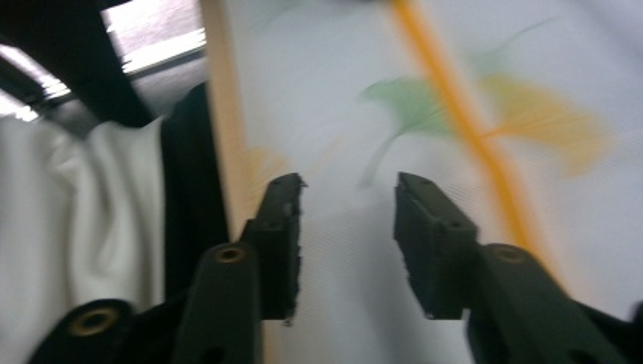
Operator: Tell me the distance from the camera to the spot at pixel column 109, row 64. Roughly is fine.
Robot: approx. 34 centimeters
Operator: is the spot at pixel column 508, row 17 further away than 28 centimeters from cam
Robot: nope
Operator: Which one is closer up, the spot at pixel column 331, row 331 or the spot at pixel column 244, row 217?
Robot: the spot at pixel column 331, row 331
